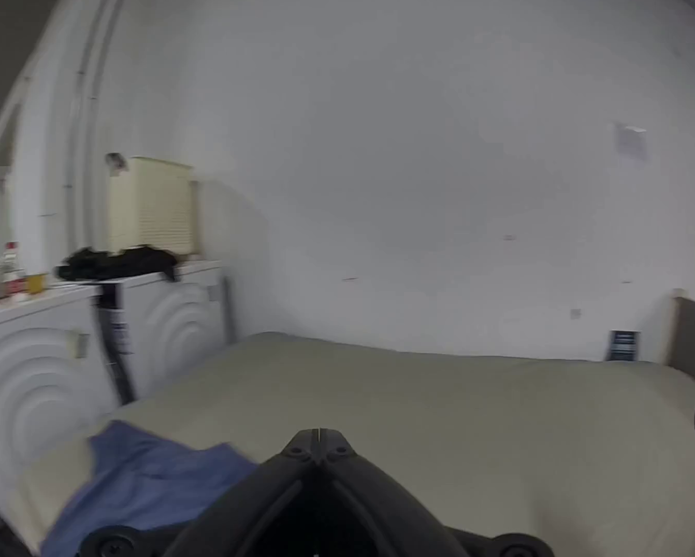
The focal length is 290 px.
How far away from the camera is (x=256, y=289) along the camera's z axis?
1.38 meters

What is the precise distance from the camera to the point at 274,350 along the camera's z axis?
42.69 inches

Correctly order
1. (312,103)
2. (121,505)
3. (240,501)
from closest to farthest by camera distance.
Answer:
(240,501)
(121,505)
(312,103)

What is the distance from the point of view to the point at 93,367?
0.61m

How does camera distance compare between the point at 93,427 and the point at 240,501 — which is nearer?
the point at 240,501

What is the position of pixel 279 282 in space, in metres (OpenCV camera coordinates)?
(-0.312, 0.016, 1.336)

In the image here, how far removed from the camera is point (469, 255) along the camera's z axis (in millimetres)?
1105

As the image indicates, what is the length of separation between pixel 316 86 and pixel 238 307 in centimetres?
113.6

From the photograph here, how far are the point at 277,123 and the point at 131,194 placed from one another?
0.72 m

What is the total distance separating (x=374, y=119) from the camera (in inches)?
44.39

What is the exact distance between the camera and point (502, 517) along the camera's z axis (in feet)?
1.09

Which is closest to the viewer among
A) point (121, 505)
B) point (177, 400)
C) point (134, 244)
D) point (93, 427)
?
point (121, 505)

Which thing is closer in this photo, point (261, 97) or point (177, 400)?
point (177, 400)

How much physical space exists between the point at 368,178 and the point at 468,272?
1.797ft

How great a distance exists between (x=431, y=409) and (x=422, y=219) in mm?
726

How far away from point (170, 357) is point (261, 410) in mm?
512

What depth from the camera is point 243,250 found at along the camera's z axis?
53.81 inches

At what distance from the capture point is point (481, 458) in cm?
49.0

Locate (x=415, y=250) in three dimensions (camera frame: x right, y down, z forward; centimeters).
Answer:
(27.1, -11.5, 116.0)

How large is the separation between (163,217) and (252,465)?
1.13 meters

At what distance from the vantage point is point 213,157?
134.5cm

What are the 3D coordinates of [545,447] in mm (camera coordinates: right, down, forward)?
(456, 358, 489)
